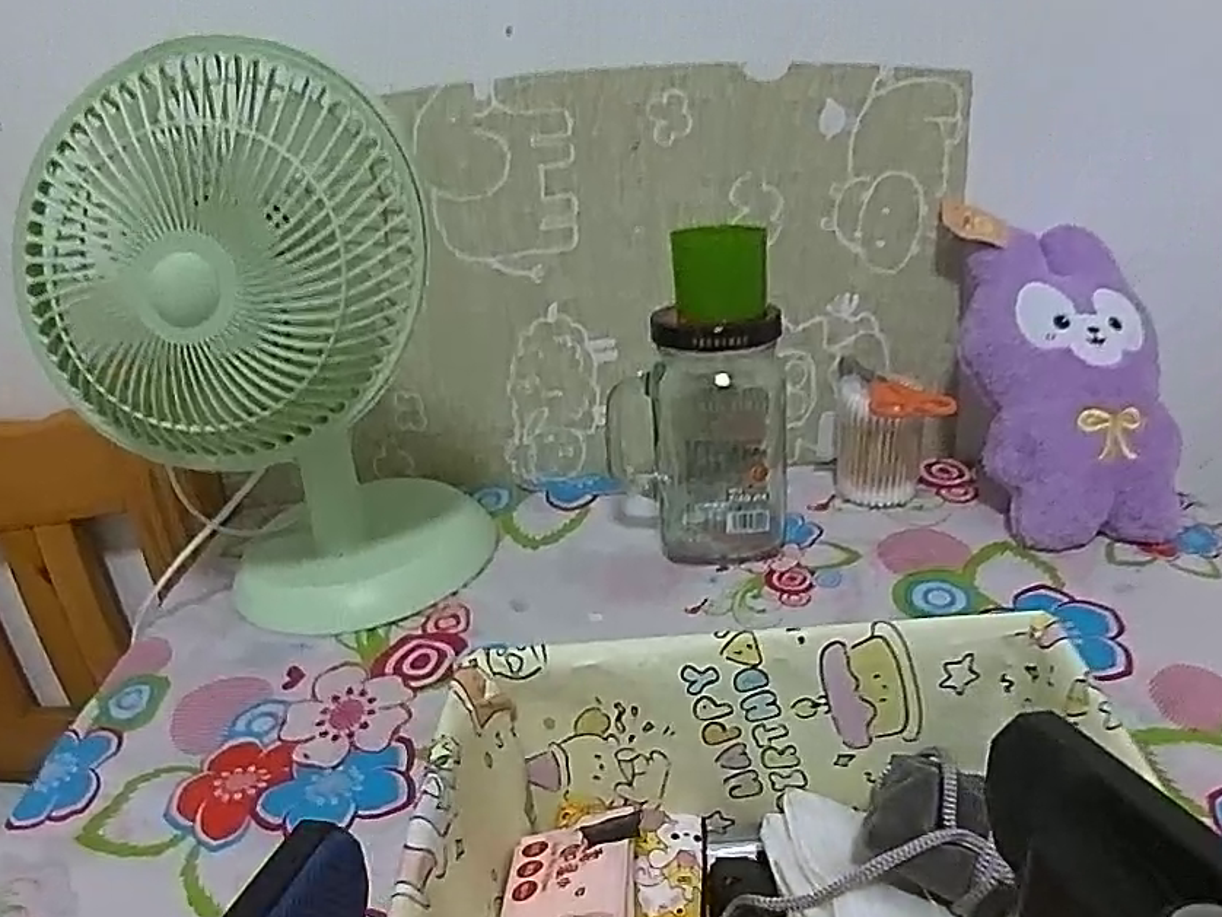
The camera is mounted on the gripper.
If x were measured rightward from the left edge, which of the purple plush rabbit and the image centre would have the higher x, the centre or the object? the object
If you resized a life-size image of the green cap at (719, 261) to match the actual dimensions of the purple plush rabbit, would you be shrinking it? no
If the green cap at (719, 261) and the purple plush rabbit traded places in a tray, with the purple plush rabbit moving to where the green cap at (719, 261) is, which way in the image would the purple plush rabbit move, left or right? left
If a report wrongly lists one of the green cap at (719, 261) or the purple plush rabbit as the smaller, which one does it list? the purple plush rabbit
Would the green fan be cut away before the middle if you cropped the photo bit by bit from its left side? yes
Taking min over x of the image's centre point and the green fan, which would be picked, the centre or the object? the object
